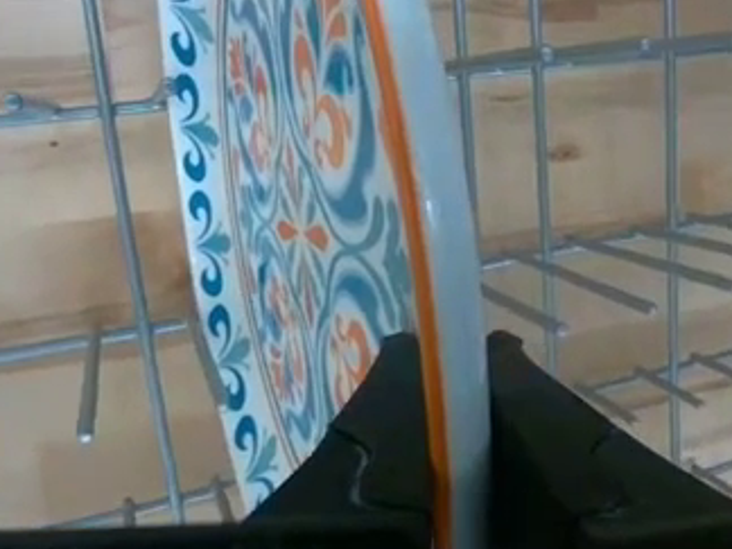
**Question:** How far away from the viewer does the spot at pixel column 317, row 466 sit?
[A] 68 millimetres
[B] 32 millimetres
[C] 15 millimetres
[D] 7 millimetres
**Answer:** [A]

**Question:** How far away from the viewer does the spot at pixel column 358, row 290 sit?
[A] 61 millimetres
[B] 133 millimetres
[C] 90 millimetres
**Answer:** [B]

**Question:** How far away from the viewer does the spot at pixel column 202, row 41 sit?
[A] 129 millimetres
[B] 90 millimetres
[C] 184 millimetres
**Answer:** [C]

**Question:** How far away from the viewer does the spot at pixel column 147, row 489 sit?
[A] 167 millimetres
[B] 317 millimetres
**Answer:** [B]

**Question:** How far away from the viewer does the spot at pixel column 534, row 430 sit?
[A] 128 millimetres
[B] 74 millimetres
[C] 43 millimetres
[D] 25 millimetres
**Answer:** [B]

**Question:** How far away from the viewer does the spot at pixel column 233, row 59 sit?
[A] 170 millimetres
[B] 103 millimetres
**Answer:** [A]

